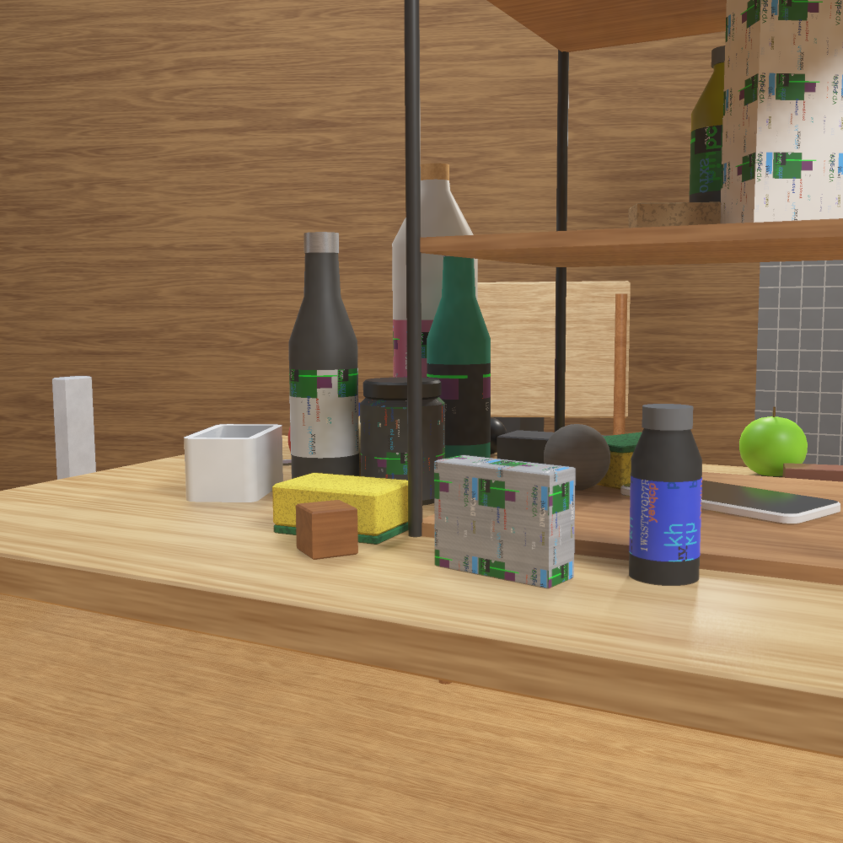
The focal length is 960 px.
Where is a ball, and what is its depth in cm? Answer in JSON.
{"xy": [579, 453], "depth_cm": 79.8}
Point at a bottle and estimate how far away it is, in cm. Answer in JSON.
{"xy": [323, 369], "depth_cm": 81.4}
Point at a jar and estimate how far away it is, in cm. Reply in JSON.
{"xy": [392, 431], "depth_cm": 79.9}
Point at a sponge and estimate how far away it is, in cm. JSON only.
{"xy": [359, 492], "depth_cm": 68.5}
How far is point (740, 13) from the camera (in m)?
0.724
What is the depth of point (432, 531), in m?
0.703
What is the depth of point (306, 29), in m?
3.452
